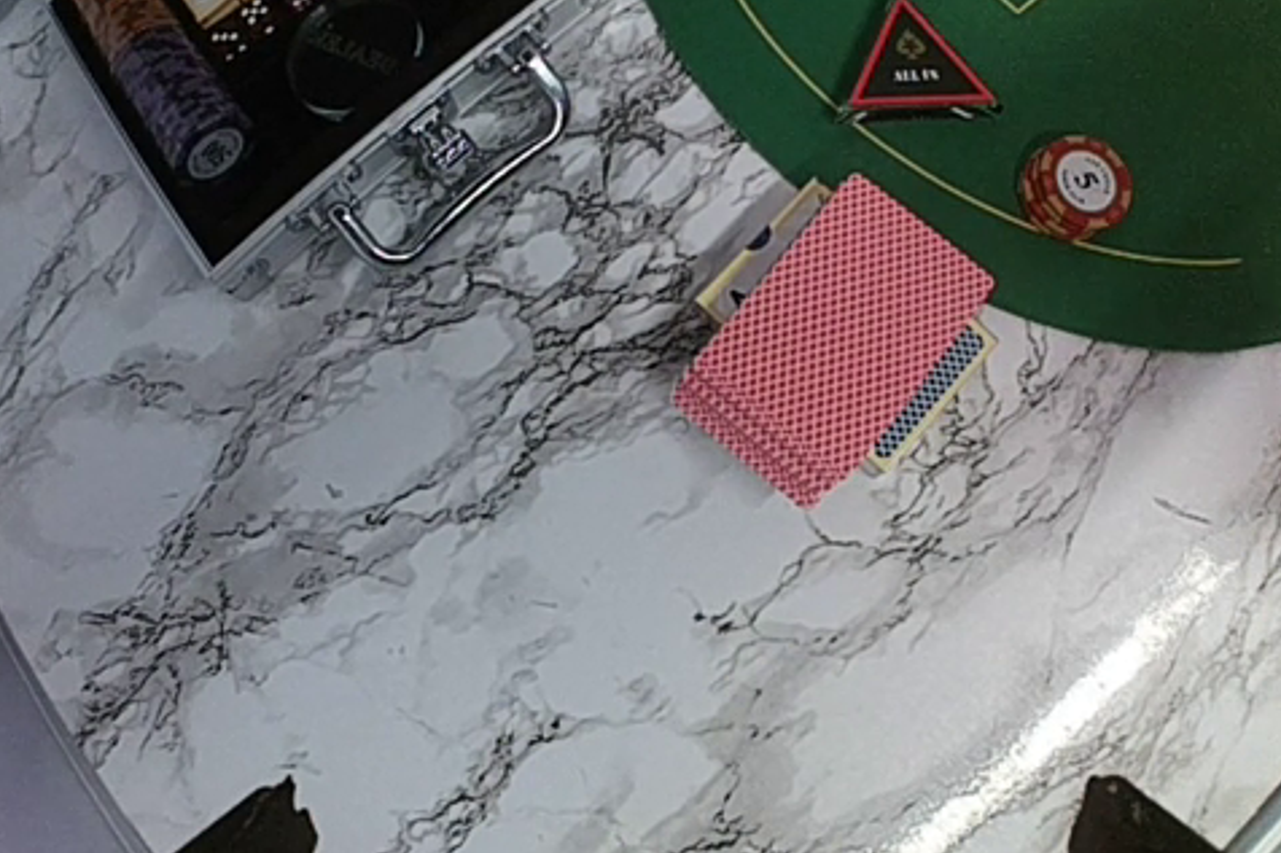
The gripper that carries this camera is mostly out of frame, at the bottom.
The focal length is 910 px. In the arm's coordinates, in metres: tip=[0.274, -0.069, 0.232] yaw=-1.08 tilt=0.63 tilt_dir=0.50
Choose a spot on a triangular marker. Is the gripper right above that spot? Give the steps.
Triangular marker: at (913, 73)
Spot straight below the gripper: (699, 653)
Error right in the picture ≈ 0.091 m
Error up in the picture ≈ 0.220 m
Picture right, in the arm's axes = (cos(yaw), sin(yaw)) = (cos(-1.08), sin(-1.08)) = (0.471, -0.882)
Picture up, in the arm's axes = (-sin(yaw), cos(yaw)) = (0.882, 0.471)
Move = error right × picture right + error up × picture up = 0.091 × (0.471, -0.882) + 0.220 × (0.882, 0.471) = (0.237, 0.023) m
Target = tip + move = (0.274, -0.069) + (0.237, 0.023) = (0.511, -0.046) m
Distance to move = √(0.237² + 0.023²) = 0.238 m
Lined up (within 0.02 m)? 0.238 ≥ 0.02, so no
